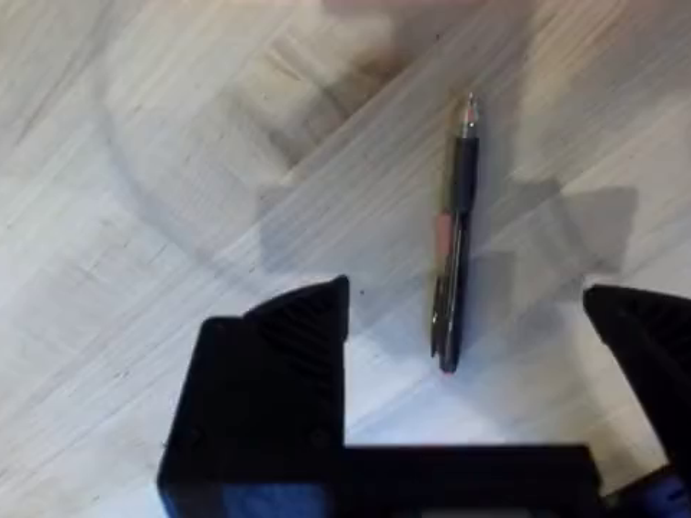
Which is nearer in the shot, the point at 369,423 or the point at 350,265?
the point at 350,265

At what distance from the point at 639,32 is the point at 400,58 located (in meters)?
0.103

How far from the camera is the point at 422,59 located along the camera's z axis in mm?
232

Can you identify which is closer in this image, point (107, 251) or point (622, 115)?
point (622, 115)

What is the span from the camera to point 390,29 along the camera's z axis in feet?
0.746

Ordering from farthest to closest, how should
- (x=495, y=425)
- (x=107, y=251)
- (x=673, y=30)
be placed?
(x=495, y=425)
(x=107, y=251)
(x=673, y=30)

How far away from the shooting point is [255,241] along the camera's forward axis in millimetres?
267

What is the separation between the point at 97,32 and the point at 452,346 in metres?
0.225

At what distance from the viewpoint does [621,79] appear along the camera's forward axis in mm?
233

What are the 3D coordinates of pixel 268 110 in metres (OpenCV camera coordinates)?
(-0.035, -0.068, 0.241)

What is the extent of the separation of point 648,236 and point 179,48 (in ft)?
0.792

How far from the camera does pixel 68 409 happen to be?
0.311 m

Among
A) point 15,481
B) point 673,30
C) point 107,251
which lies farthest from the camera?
point 15,481

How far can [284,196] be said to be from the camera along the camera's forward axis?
25.7 centimetres

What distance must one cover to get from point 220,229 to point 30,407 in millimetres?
168

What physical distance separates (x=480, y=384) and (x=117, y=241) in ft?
0.696

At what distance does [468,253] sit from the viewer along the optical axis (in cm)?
26.7

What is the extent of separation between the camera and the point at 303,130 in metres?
0.244

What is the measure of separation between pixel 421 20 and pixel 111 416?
275 mm

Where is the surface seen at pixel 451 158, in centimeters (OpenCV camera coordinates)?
(5.0, -4.7, 24.9)

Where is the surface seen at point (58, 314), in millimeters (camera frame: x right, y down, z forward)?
(-156, 30, 286)

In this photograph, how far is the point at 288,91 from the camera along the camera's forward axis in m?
0.238

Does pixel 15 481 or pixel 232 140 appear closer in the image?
pixel 232 140
